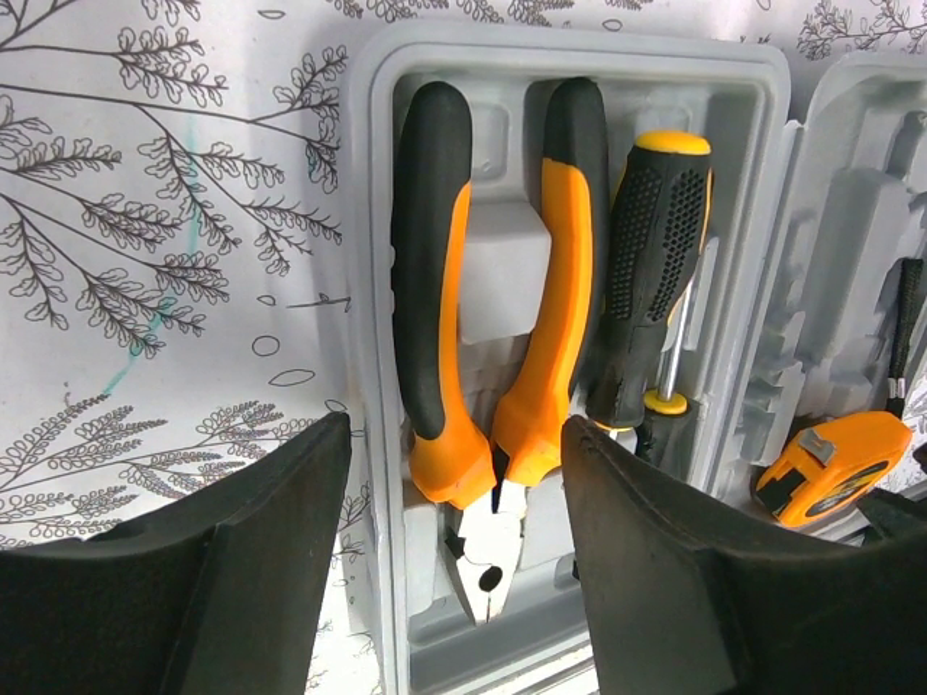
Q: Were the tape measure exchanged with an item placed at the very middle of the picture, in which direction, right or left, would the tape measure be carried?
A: left
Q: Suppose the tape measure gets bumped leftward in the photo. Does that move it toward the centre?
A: yes
